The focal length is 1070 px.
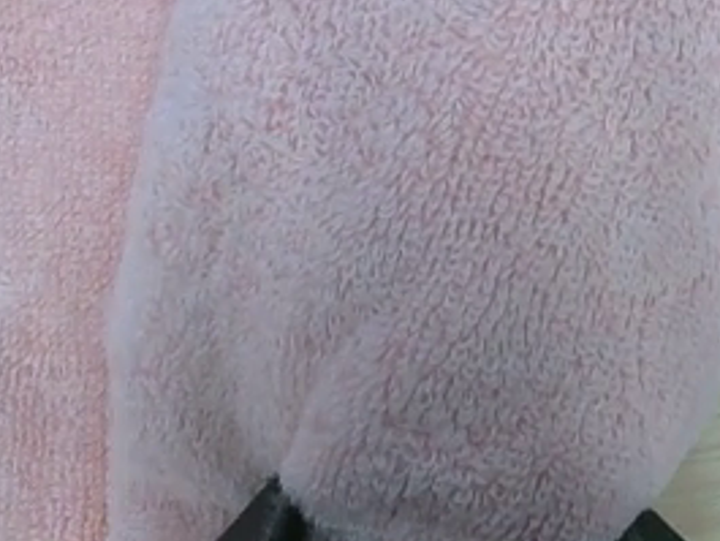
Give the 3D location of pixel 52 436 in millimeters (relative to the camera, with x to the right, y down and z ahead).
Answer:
(-46, 25, 167)

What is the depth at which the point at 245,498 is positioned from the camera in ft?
0.44

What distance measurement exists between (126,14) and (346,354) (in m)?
0.08

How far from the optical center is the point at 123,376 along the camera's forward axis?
15.0 centimetres

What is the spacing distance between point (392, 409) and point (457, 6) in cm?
4.4

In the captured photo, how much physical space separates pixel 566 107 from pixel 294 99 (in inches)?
1.22

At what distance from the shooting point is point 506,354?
0.374 feet

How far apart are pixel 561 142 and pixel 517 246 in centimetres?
1.2

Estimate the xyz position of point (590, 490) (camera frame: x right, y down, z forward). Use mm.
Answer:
(26, 24, 115)

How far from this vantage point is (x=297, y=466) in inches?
4.89

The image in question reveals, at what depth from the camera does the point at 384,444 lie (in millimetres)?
117

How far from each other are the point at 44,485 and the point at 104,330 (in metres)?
0.03

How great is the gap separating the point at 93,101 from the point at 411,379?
8.5cm

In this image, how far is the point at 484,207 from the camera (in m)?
0.12

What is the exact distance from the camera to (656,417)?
116 millimetres

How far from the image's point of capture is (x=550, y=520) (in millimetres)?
115

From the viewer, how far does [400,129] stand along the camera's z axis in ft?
0.39

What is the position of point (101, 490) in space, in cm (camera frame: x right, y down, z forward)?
(-3.9, 3.3, 16.3)
